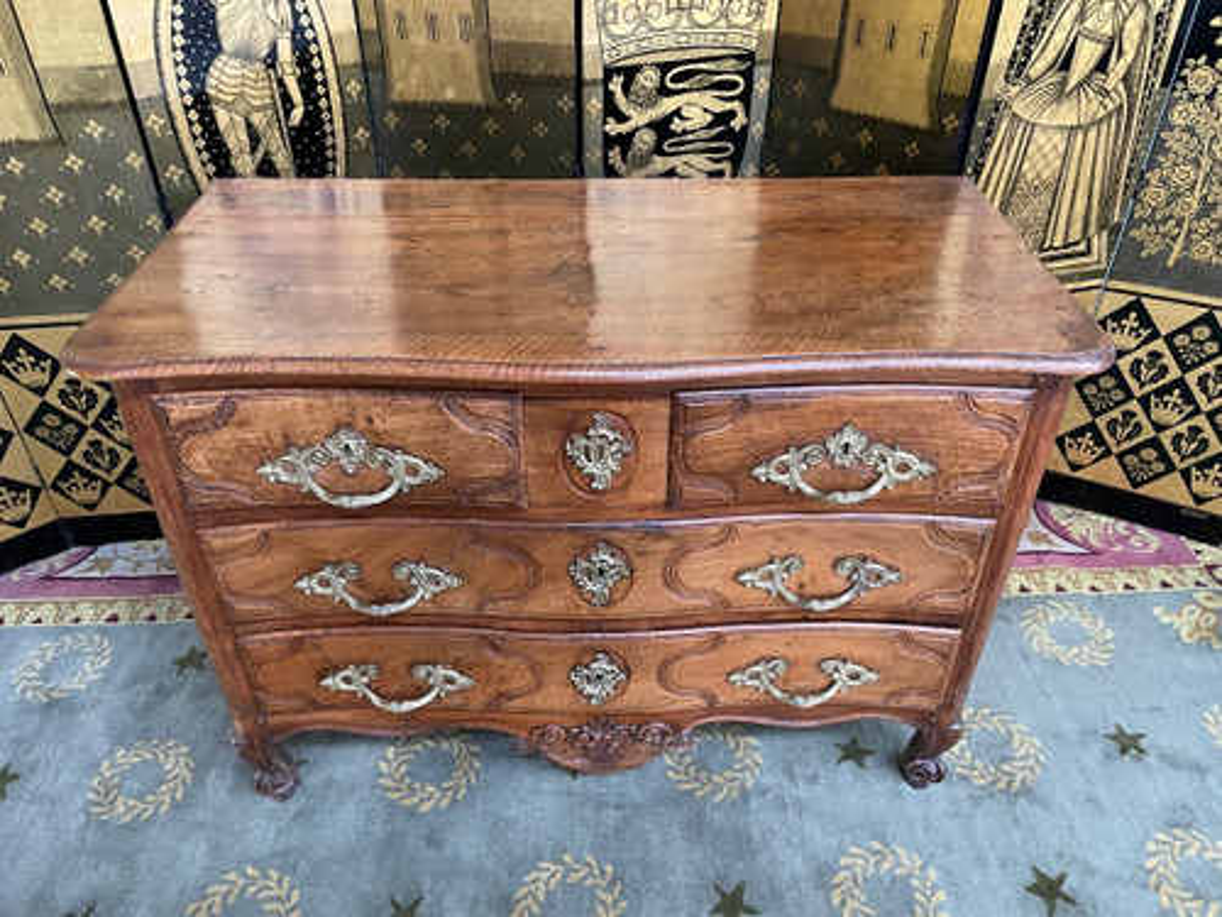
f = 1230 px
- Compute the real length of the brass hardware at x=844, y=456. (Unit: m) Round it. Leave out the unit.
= 0.2
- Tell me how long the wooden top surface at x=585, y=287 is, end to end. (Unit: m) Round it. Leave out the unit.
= 1.2
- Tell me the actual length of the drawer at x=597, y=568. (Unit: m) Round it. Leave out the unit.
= 1.0
